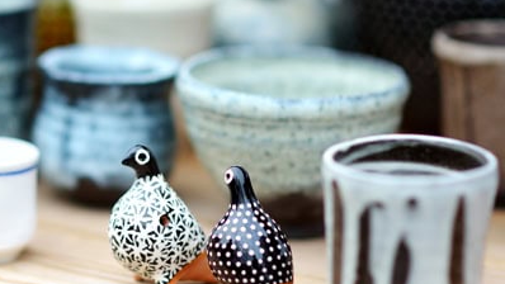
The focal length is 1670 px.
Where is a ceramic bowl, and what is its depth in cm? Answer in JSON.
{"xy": [286, 117], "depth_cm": 83.2}
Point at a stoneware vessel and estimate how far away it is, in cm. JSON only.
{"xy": [406, 249], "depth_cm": 70.0}
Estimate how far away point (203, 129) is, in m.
0.862
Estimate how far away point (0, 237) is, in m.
0.827
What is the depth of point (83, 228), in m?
0.891
